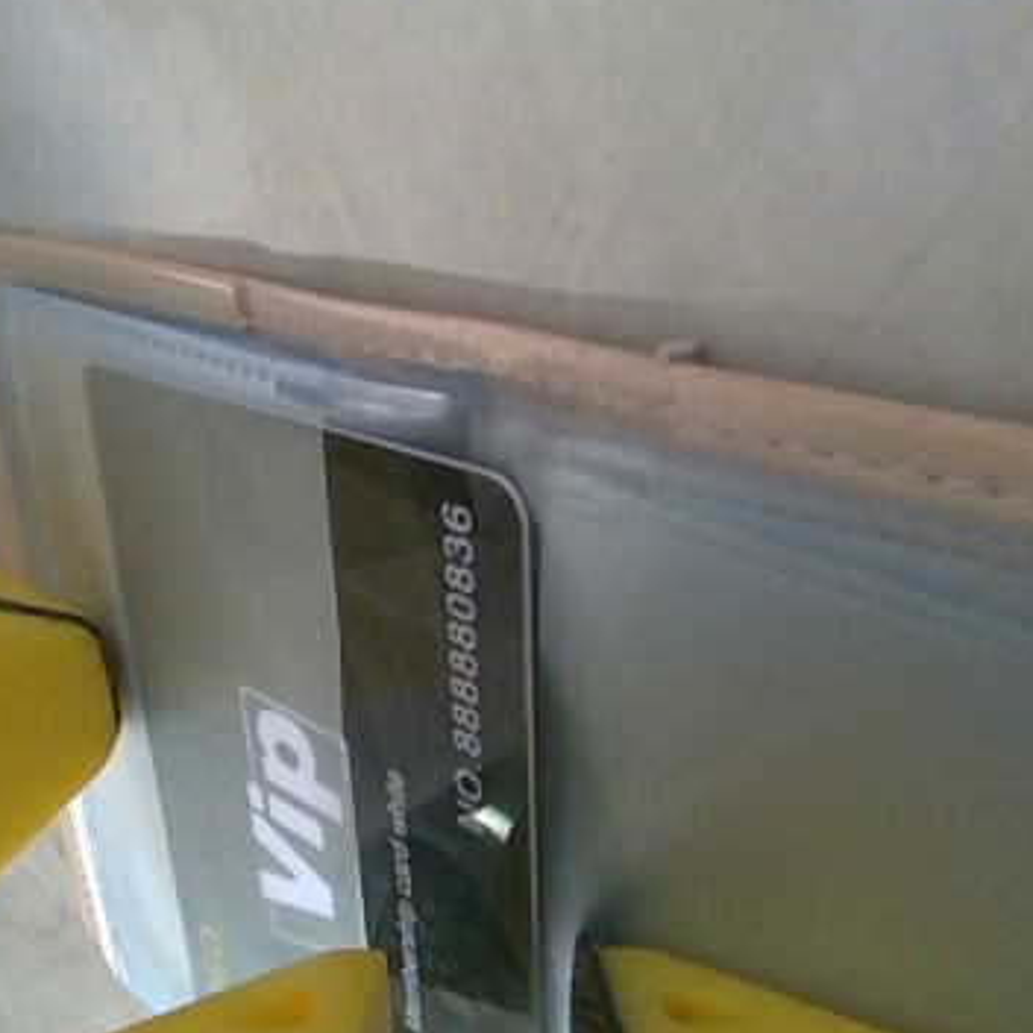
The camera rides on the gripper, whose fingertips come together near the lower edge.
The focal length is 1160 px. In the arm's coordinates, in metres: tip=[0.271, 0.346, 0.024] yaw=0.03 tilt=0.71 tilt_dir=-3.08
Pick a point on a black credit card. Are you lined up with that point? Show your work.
Black credit card: at (424, 658)
Spot straight below the gripper: (521, 975)
Error right in the picture ≈ -0.011 m
Error up in the picture ≈ 0.025 m
Picture right, in the arm's axes = (cos(yaw), sin(yaw)) = (cos(0.03), sin(0.03)) = (1.000, 0.030)
Picture up, in the arm's axes = (-sin(yaw), cos(yaw)) = (-0.030, 1.000)
Move = error right × picture right + error up × picture up = -0.011 × (1.000, 0.030) + 0.025 × (-0.030, 1.000) = (-0.012, 0.025) m
Target = tip + move = (0.271, 0.346) + (-0.012, 0.025) = (0.259, 0.371) m
Distance to move = √((-0.012)² + 0.025²) = 0.028 m
Lined up (within 0.02 m)? 0.028 ≥ 0.02, so no
